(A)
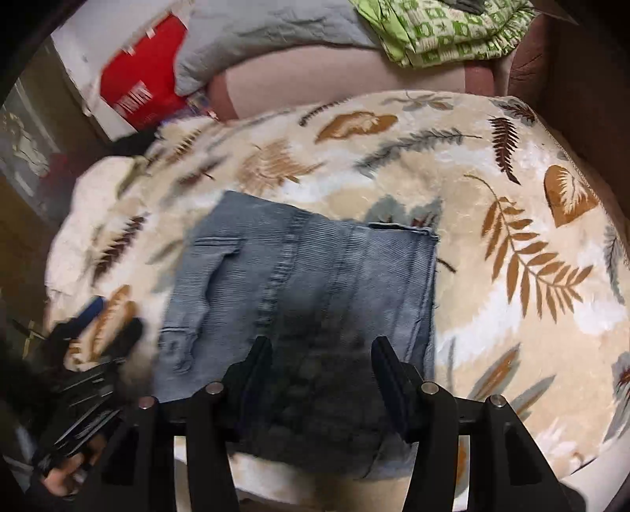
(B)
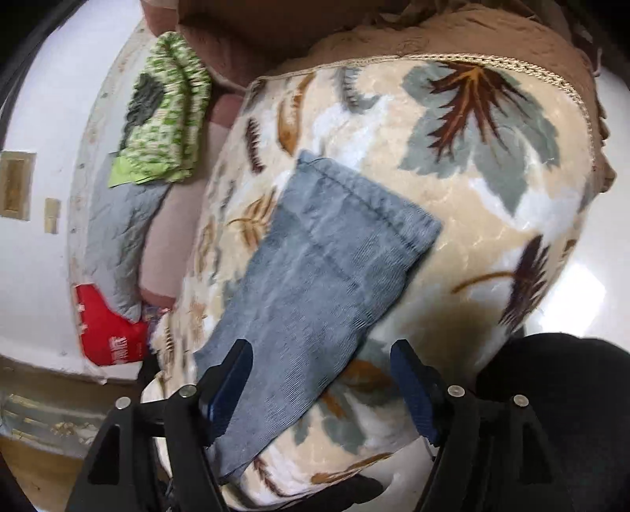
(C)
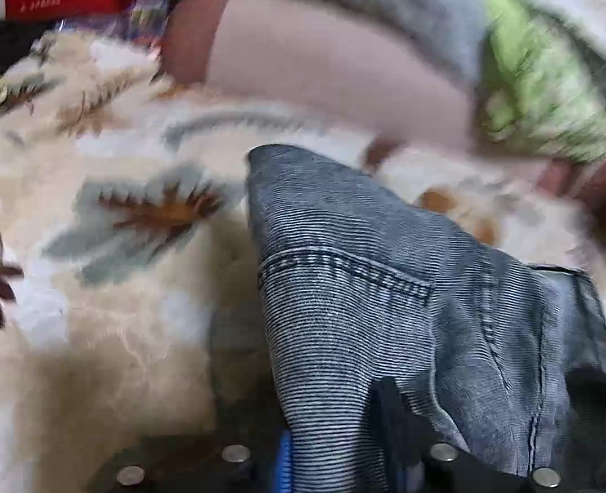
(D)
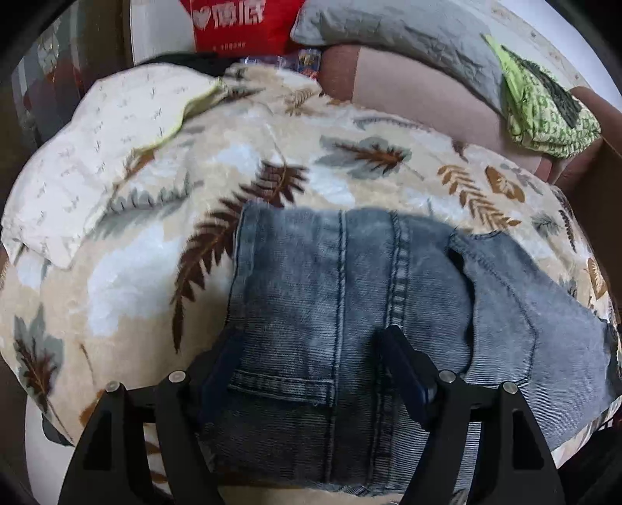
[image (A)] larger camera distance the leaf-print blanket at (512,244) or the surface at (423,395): leaf-print blanket at (512,244)
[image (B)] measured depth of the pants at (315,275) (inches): 7.5
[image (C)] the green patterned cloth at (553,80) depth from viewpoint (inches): 15.3
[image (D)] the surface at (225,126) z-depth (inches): 8.1
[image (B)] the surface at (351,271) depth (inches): 6.5
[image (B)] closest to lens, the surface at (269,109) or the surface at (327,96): surface at (327,96)
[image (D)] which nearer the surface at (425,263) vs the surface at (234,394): surface at (234,394)
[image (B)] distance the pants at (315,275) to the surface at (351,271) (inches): 1.4
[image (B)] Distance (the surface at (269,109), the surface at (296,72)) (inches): 3.6
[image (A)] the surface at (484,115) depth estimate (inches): 12.1
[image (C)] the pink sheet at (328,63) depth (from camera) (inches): 18.0
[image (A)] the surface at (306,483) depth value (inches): 5.3
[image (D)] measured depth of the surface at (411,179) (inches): 10.5
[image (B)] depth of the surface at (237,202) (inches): 15.0
